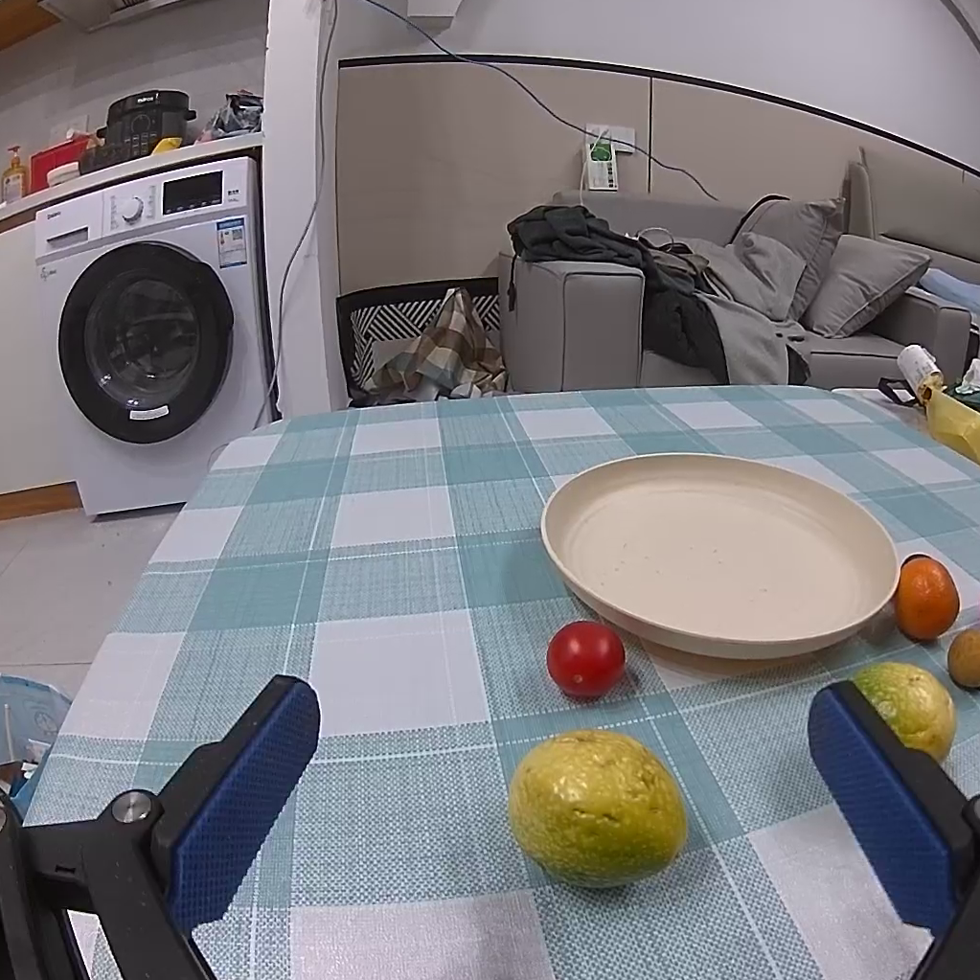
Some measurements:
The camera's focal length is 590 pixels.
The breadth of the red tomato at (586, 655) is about thirty-three millimetres.
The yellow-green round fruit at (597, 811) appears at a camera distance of one hundred forty-seven millimetres.
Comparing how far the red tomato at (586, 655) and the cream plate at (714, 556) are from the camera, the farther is the cream plate.
